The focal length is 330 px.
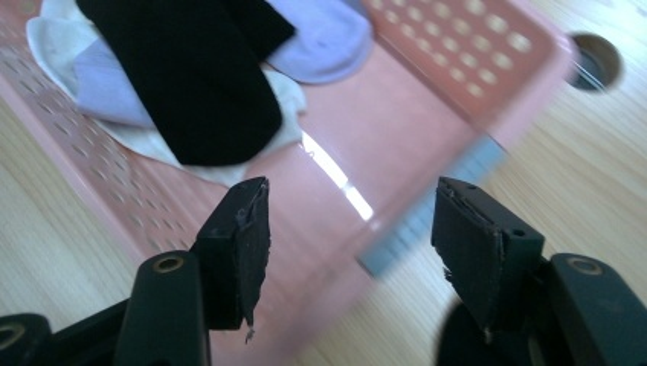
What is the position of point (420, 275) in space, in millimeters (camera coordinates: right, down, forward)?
(62, 59, 210)

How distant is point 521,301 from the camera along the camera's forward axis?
7.1 cm

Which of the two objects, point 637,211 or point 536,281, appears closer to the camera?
point 536,281

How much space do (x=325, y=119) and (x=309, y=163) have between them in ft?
0.111

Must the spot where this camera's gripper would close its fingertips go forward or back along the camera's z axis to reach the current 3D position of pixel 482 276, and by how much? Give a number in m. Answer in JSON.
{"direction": "back", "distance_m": 0.037}

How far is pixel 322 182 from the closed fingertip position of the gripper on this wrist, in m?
0.110

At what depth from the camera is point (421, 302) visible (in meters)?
0.207

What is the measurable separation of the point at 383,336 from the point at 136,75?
22.7 centimetres

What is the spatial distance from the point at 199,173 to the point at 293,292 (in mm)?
100

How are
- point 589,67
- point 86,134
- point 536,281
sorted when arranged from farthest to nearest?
point 589,67
point 86,134
point 536,281

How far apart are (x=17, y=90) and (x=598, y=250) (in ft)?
1.102

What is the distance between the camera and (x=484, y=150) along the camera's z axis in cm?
14.1

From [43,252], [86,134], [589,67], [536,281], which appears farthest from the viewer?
[589,67]

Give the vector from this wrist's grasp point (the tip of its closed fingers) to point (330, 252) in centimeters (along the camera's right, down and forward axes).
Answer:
(-0.4, 3.8, 9.9)

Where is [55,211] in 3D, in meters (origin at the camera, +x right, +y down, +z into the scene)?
(-0.179, 0.019, 0.221)

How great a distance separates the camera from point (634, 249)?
21.3 cm

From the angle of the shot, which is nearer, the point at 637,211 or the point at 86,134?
the point at 86,134

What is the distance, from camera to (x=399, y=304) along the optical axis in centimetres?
20.7

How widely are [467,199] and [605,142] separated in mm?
216

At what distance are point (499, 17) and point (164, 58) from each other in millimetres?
197

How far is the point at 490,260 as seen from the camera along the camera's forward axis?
2.82 inches

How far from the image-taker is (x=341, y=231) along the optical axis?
0.704 feet

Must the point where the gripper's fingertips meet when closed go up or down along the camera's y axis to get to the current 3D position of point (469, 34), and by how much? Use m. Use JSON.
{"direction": "up", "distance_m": 0.091}

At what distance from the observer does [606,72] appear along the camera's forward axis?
0.799 ft

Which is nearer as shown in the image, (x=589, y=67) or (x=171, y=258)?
(x=171, y=258)

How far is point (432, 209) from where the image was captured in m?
0.136

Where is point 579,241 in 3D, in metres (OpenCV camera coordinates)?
(0.167, 0.039, 0.214)
